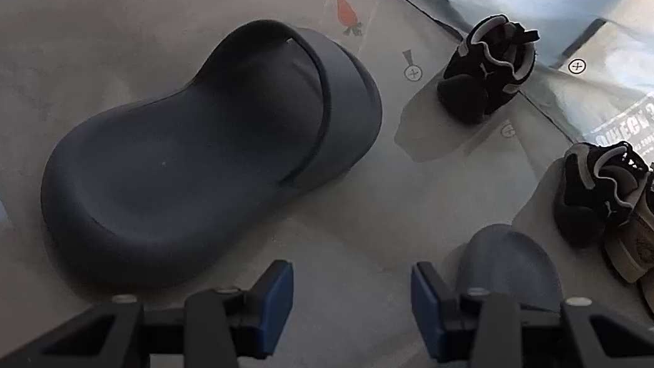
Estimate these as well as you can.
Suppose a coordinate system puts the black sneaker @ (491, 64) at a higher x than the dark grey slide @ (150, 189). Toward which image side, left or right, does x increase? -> right
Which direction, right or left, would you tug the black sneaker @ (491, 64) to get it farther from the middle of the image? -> right
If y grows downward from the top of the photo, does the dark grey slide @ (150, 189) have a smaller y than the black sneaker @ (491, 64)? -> no
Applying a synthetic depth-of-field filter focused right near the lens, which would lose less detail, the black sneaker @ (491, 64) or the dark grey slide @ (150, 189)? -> the dark grey slide
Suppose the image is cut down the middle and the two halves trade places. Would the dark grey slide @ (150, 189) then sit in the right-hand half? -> yes
